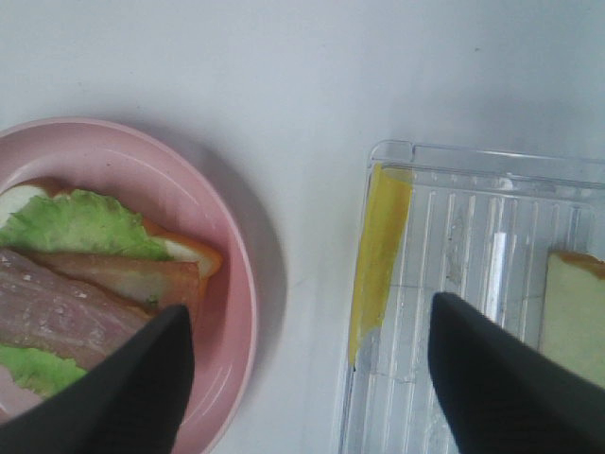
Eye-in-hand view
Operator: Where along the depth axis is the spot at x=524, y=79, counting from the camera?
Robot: Looks like 26.4 cm.
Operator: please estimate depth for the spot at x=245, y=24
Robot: Its depth is about 27.6 cm.
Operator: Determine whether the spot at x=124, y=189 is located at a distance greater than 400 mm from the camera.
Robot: Nope
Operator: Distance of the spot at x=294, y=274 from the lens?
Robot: I'd estimate 27.5 cm.
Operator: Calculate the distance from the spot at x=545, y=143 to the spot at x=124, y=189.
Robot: roughly 24.0 cm
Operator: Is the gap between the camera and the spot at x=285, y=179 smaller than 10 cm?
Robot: Nope
